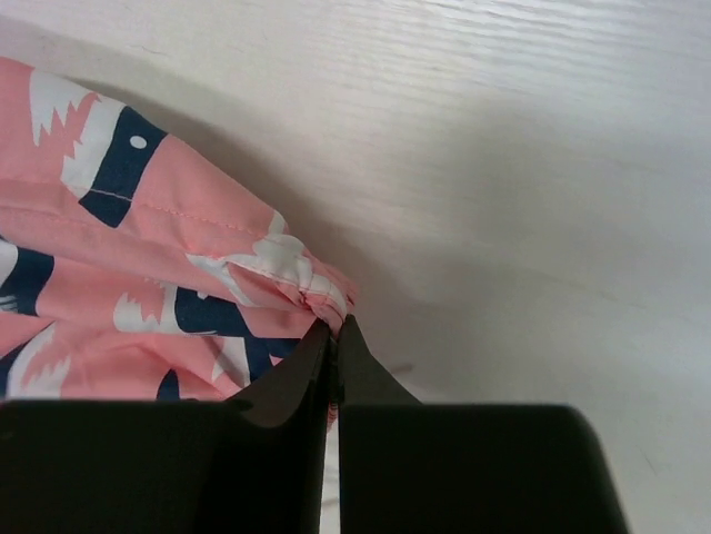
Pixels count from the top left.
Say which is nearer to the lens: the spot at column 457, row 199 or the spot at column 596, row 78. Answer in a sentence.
The spot at column 596, row 78 is the nearer one.
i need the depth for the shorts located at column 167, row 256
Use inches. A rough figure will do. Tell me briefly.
Looks like 6 inches.
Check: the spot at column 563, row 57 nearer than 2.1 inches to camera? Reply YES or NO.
NO
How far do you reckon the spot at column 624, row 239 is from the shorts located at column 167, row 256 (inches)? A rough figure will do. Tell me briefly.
Looks like 6 inches.
